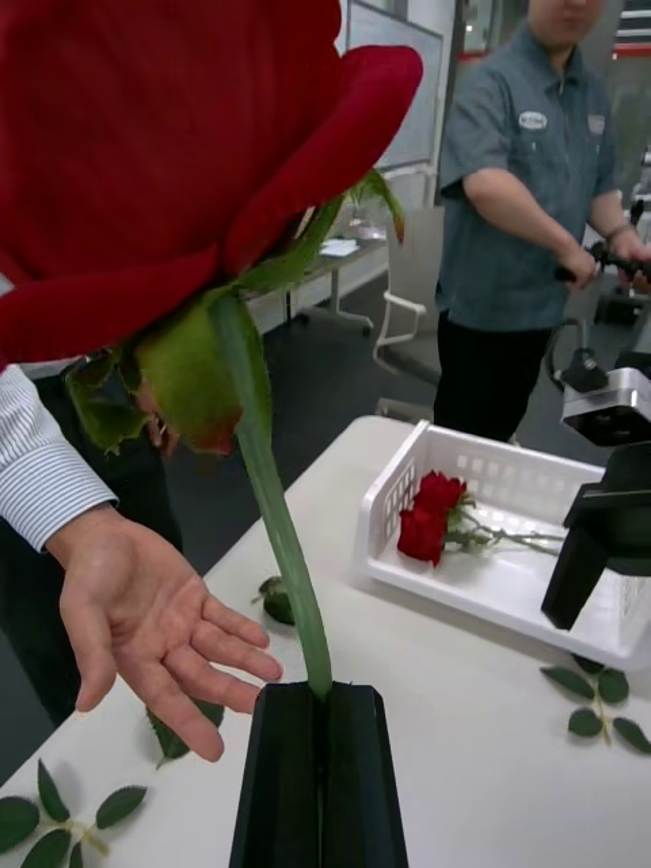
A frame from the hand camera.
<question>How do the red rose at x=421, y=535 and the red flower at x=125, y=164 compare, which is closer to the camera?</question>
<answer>the red flower</answer>
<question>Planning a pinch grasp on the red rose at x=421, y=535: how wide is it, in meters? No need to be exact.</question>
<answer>~0.06 metres</answer>
